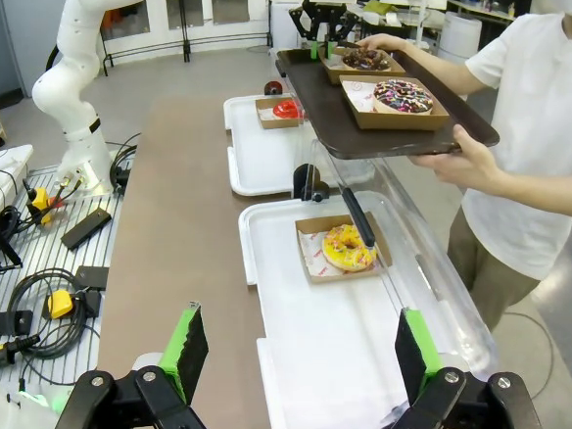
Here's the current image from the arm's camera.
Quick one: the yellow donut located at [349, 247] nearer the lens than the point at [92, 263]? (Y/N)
Y
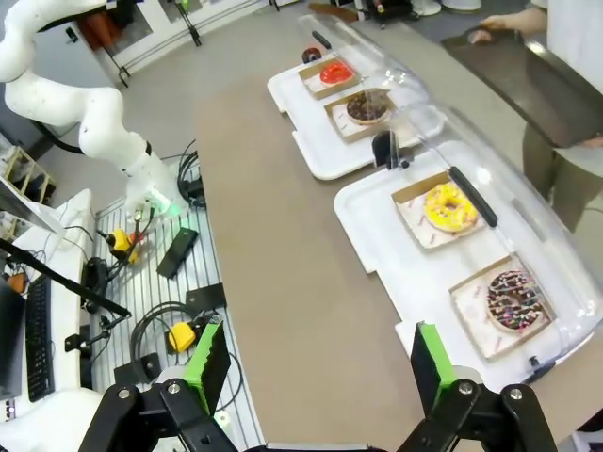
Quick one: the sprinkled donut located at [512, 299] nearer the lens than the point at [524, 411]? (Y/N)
N
